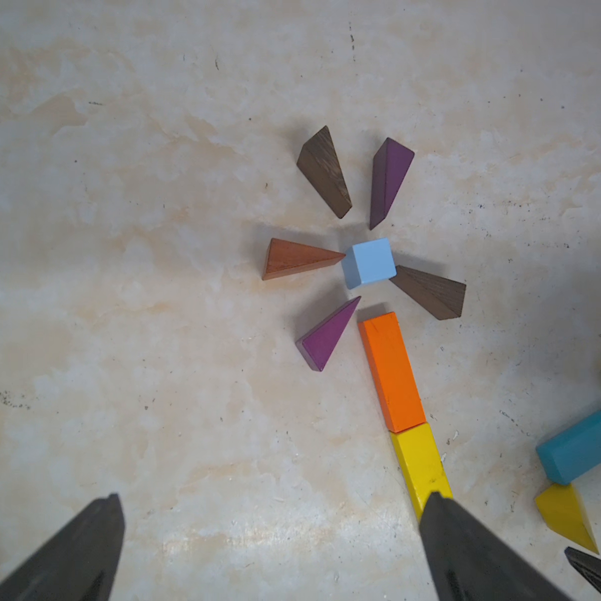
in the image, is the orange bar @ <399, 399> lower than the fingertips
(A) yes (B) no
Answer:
B
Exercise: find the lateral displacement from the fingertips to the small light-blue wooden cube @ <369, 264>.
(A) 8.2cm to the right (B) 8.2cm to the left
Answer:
A
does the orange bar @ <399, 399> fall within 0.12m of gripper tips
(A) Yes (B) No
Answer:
B
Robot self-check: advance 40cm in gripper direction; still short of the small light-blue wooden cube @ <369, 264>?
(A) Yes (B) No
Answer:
B
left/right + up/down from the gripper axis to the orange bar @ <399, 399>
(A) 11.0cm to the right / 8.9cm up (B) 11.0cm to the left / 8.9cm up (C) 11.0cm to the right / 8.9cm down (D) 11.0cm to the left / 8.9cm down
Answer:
C
